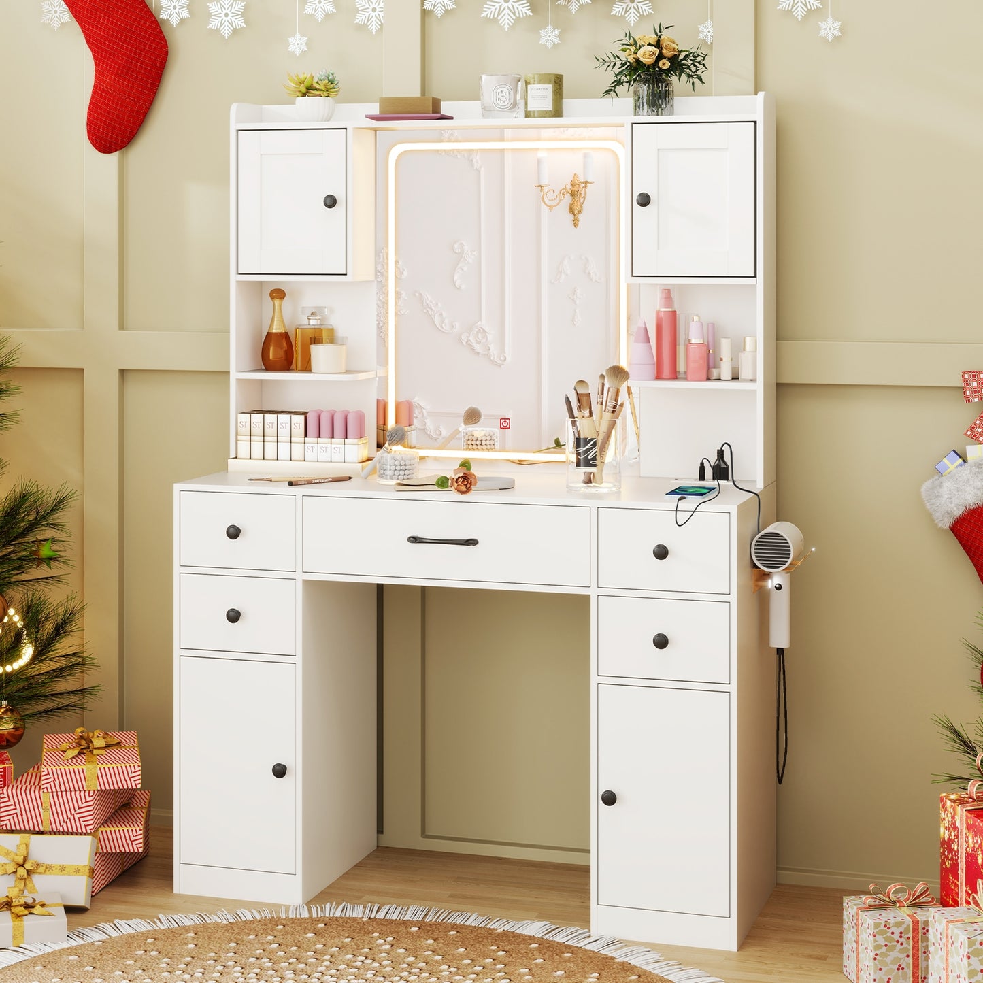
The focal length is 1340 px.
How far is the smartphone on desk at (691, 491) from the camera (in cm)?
283.4
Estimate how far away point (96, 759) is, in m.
3.137
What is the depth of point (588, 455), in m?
2.926
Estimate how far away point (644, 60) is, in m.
2.961
